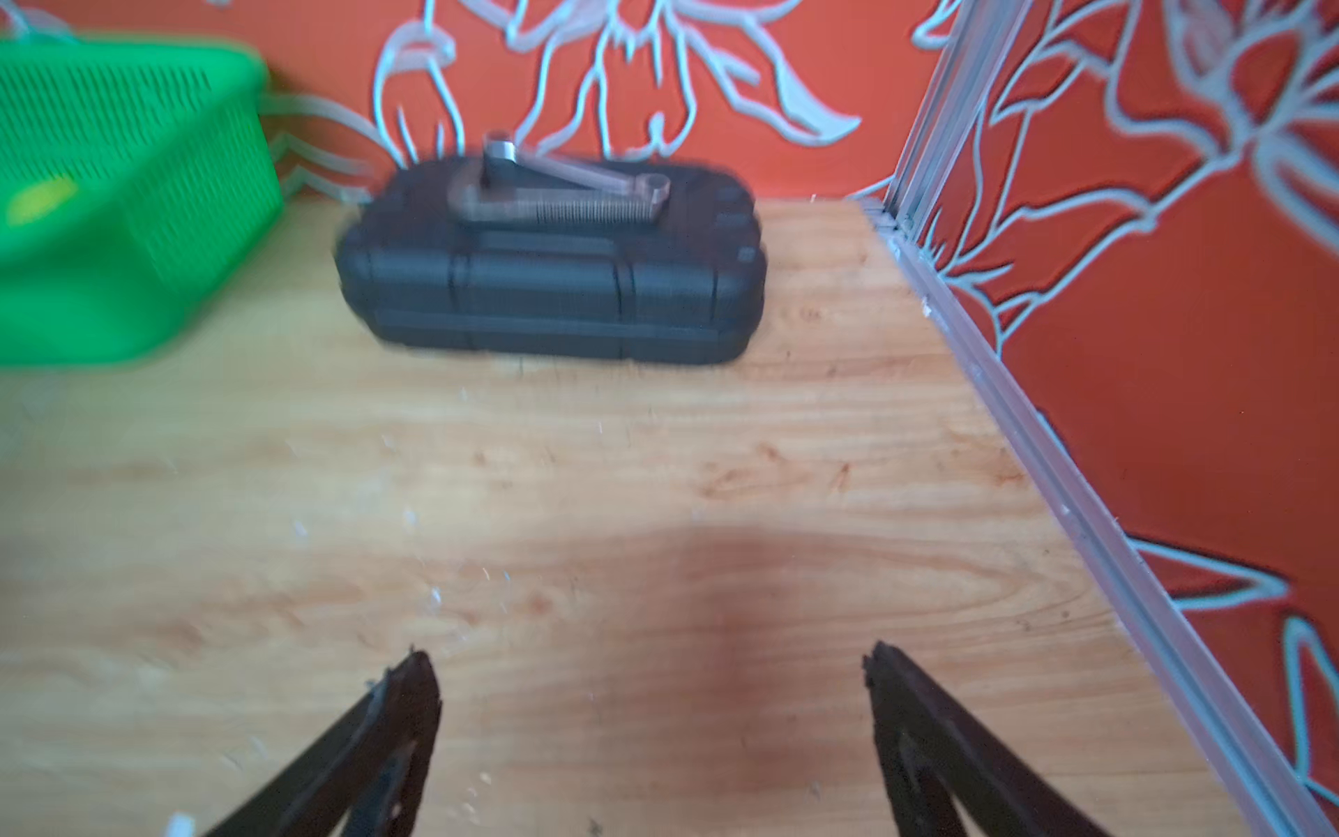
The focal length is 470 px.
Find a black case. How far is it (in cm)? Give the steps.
Location: (644, 291)
Endpoints: (339, 243), (765, 270)
Apparent size = sqrt((765 - 339)**2 + (270 - 243)**2) = 427 px
True size ~ 23.4 cm
Distance from the camera = focal length * true size / apparent size = 470 * 23.4 / 427 = 25.8 cm
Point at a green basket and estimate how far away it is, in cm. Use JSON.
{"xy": [141, 199], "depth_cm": 25.7}
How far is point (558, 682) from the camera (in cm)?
18.9
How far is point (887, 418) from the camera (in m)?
0.278
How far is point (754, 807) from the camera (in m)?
0.167
